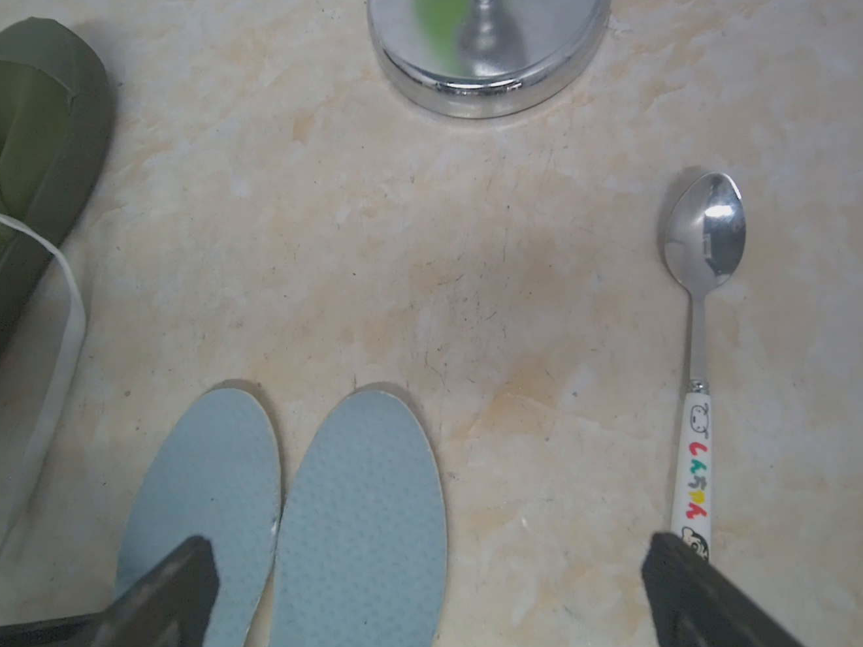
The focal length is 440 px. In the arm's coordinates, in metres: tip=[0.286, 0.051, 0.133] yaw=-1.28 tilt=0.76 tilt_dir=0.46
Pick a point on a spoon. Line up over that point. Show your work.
Spoon: at (703, 284)
Spot straight below the gripper: (475, 475)
Offset right in the picture: about 0.113 m
Offset up in the picture: about 0.085 m
Picture right, in the arm's axes = (cos(yaw), sin(yaw)) = (cos(-1.28), sin(-1.28)) = (0.287, -0.958)
Picture up, in the arm's axes = (-sin(yaw), cos(yaw)) = (0.958, 0.287)
Move = offset right * picture right + offset up * picture up = 0.113 * (0.287, -0.958) + 0.085 * (0.958, 0.287) = (0.114, -0.084) m
Target = tip + move = (0.286, 0.051) + (0.114, -0.084) = (0.400, -0.033) m
Distance to move = sqrt(0.114^2 + (-0.084)^2) = 0.142 m
Already lined up (within 0.02 m)? 0.142 >= 0.02, so no
